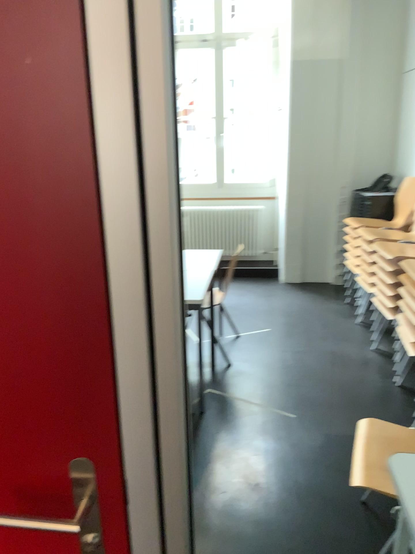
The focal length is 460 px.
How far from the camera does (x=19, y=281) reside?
64 cm

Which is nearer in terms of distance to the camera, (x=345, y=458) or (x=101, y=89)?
(x=101, y=89)

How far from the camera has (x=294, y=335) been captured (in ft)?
7.57

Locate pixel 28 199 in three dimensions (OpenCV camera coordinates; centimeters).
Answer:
(-23, -9, 60)

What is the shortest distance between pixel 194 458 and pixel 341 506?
729 millimetres

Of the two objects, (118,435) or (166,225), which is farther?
(118,435)

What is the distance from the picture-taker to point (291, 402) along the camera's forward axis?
9.06 ft

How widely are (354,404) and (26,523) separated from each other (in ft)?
7.35

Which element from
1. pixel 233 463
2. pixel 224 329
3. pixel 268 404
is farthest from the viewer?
pixel 268 404

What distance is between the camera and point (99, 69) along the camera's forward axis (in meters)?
0.55

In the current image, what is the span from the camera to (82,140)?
0.57 m

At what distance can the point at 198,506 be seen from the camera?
2100 millimetres

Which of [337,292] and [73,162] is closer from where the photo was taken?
[73,162]

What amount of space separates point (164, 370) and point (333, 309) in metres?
1.76

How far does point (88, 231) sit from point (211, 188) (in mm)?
1052

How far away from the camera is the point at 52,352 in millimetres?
667

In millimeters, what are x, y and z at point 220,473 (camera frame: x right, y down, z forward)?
(69, 1002, 2279)

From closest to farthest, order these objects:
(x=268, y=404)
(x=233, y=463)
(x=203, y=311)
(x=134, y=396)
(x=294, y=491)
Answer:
(x=134, y=396)
(x=203, y=311)
(x=294, y=491)
(x=233, y=463)
(x=268, y=404)

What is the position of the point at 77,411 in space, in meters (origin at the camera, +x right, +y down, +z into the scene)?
(-0.19, 0.21, 0.69)

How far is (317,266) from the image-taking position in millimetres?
2279

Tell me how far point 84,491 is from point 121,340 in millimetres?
252

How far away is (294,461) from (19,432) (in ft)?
6.35

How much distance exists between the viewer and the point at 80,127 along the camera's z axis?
0.57 metres
